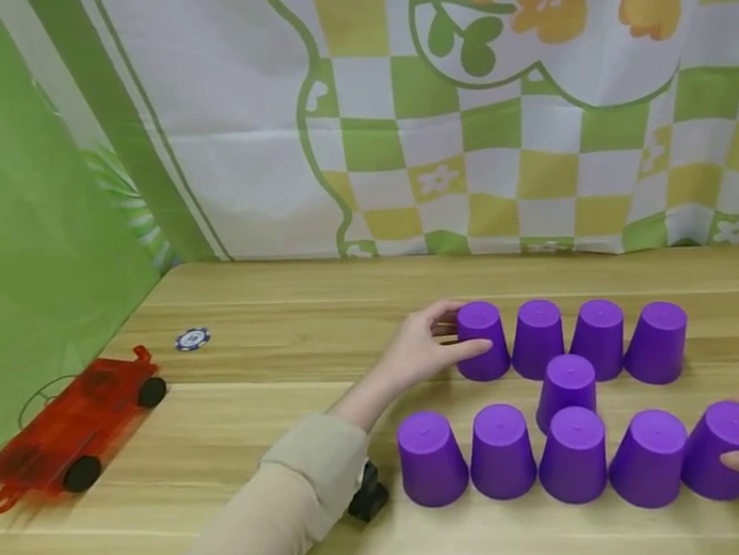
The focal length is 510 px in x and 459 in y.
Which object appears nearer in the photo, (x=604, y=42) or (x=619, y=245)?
(x=604, y=42)

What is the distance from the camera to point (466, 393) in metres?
0.551

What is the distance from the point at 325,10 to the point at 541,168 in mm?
302

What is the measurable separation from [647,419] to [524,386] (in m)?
0.171

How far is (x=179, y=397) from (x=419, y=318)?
29.6 cm

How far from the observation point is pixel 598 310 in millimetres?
486

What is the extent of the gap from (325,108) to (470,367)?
0.366 meters

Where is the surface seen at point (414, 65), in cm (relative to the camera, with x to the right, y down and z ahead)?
(4.5, -24.4, 52.9)

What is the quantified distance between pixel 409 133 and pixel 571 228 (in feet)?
0.818

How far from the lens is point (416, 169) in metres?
0.627

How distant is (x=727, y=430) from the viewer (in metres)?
0.362

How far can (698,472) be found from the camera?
1.304 ft

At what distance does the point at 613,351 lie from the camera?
1.628ft

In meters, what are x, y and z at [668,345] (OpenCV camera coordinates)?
(0.294, 0.076, 0.469)

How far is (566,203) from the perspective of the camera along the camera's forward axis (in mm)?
611

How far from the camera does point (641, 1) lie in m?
0.430

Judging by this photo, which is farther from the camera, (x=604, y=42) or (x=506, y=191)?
(x=506, y=191)

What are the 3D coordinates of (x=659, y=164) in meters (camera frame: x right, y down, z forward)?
(0.363, -0.159, 0.590)

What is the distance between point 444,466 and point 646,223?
0.459 metres

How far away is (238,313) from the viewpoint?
0.731m
